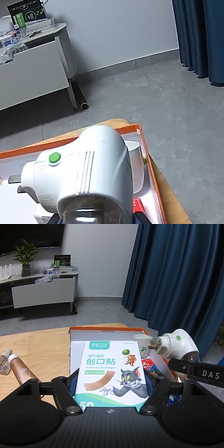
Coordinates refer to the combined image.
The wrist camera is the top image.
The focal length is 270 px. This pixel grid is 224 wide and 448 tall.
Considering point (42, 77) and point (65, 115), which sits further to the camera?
point (65, 115)

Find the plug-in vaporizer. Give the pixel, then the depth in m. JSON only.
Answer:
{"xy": [91, 186], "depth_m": 0.117}

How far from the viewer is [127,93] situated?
1.497 m

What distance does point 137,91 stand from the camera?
1.499 metres

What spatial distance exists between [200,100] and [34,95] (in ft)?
2.582

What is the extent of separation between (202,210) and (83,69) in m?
1.232

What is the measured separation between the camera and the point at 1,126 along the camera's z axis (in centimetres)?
147.1

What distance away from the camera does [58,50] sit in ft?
3.949

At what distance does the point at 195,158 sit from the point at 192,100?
0.444 meters

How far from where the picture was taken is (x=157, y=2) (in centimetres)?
160.4

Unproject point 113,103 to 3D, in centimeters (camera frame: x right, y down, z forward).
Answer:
(0.8, -4.2, 141.7)

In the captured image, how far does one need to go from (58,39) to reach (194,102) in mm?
703

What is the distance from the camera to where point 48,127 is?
133.7 cm

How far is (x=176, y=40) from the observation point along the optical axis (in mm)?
1752

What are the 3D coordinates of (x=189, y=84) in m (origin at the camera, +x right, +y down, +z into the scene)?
(0.426, -0.160, 1.460)

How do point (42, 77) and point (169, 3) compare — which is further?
point (169, 3)

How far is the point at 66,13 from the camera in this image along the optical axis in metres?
1.538
